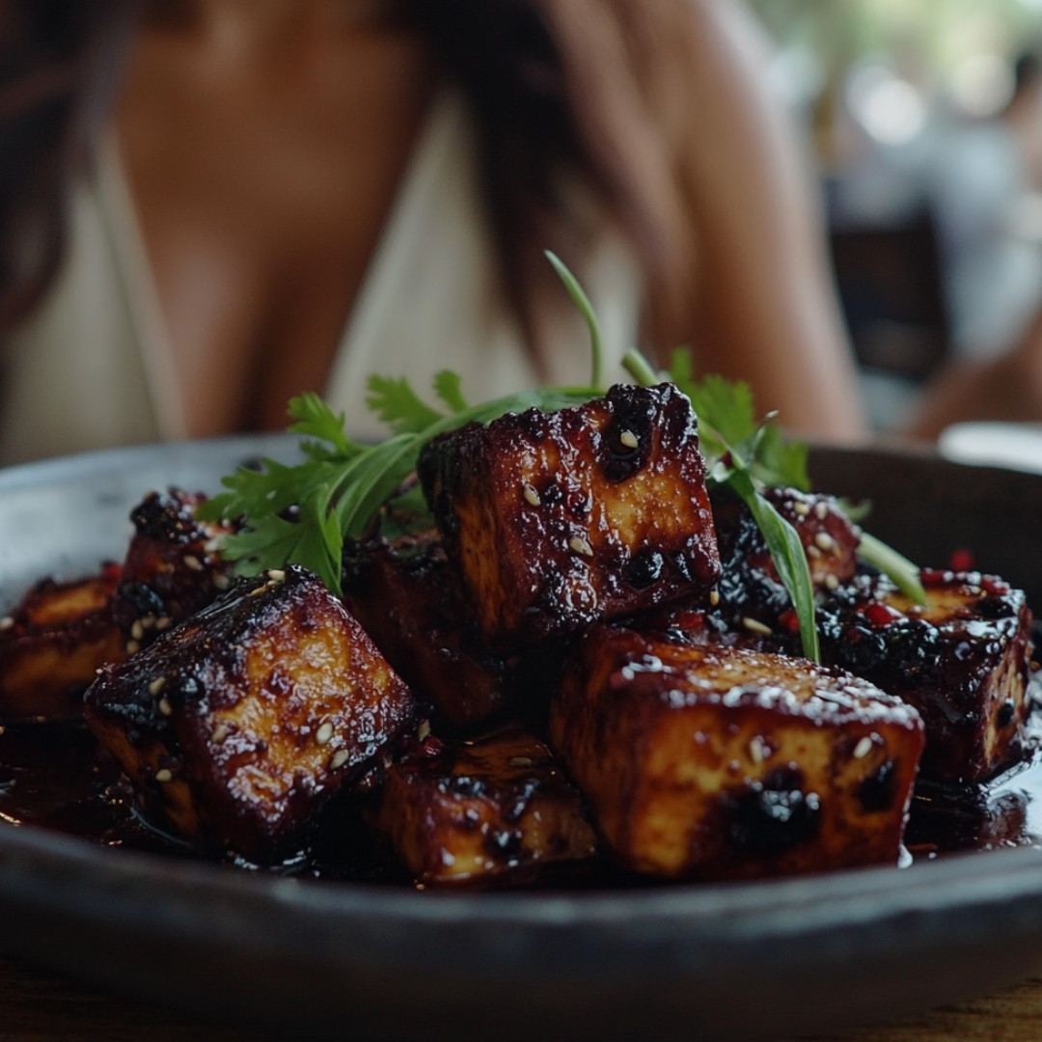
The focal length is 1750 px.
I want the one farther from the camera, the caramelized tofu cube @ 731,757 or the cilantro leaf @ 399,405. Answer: The cilantro leaf.
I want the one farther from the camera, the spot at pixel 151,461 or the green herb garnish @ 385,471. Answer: The spot at pixel 151,461.
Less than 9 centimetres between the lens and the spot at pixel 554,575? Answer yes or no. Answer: No.
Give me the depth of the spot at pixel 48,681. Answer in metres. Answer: 0.204 metres.
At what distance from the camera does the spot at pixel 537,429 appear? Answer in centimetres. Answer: 17.9 centimetres.
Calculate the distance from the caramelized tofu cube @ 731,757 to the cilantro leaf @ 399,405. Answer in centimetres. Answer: 7.2 centimetres.
